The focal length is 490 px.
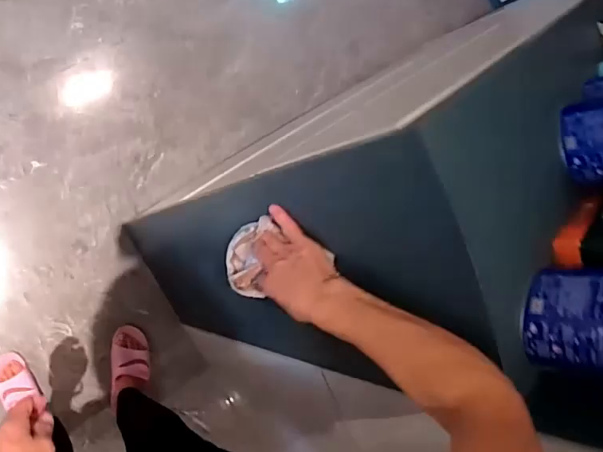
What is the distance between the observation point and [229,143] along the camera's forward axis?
1231 millimetres

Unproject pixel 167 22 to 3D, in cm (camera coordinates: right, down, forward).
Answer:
(-32.1, -54.8, 119.6)

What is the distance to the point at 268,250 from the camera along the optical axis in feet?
1.843

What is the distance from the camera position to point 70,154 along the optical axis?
1056 millimetres

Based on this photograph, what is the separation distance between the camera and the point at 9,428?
1.250 feet

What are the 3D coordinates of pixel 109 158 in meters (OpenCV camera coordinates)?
(-0.451, -0.170, 1.106)

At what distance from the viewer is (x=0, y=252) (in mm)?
945

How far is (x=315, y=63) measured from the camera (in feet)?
4.697

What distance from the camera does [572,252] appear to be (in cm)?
43.6

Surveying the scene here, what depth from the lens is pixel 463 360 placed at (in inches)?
15.36

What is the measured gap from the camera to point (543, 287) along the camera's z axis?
41.4 cm
